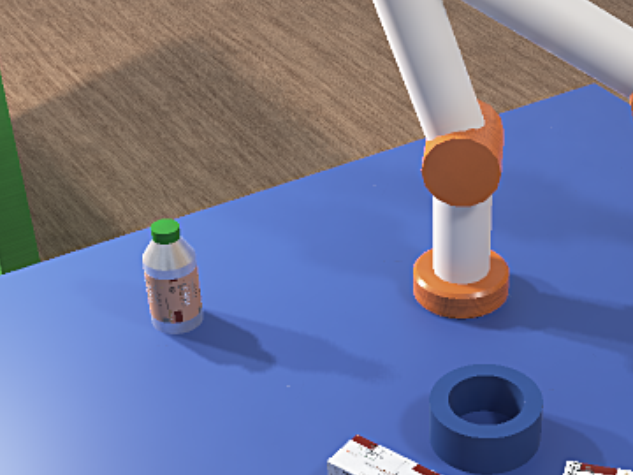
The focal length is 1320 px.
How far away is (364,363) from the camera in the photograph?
1.43 meters

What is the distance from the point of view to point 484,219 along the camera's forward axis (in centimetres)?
144.3

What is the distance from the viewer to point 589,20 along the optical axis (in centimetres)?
132.4

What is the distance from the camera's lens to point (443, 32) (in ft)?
4.37

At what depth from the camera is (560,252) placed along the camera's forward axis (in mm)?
1585

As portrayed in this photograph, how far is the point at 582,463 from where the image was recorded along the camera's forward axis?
1234 mm

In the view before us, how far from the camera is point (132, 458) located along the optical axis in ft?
4.34

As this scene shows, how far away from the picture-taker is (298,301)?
5.006 feet

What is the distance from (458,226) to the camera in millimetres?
1438
